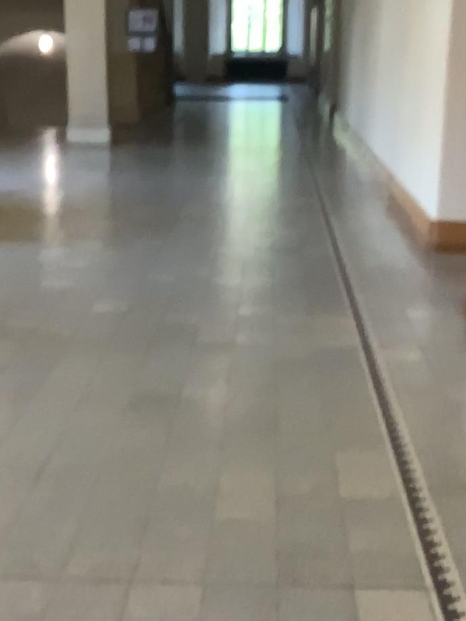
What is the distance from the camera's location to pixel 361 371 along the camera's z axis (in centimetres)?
488

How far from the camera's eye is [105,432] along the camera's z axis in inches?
161

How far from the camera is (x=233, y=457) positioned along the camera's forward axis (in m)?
3.86

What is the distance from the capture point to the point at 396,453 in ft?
12.9

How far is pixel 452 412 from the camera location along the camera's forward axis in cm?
436

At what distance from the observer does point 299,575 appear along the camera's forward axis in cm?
301

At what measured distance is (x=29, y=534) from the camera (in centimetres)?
323

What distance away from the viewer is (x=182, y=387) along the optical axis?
4643mm
